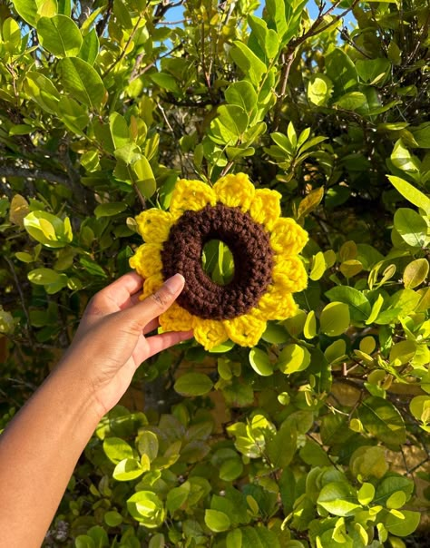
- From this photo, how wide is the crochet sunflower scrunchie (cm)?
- 13.2cm
